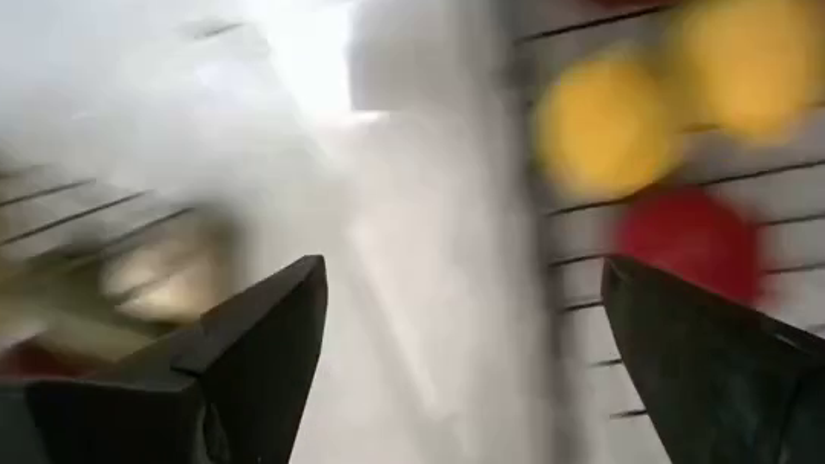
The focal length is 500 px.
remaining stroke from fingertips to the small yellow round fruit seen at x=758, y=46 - 8.8 centimeters
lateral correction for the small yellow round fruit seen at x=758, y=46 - right
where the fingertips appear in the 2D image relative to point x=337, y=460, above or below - above
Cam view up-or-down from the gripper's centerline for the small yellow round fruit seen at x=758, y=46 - up
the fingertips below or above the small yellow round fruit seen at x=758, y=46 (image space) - below
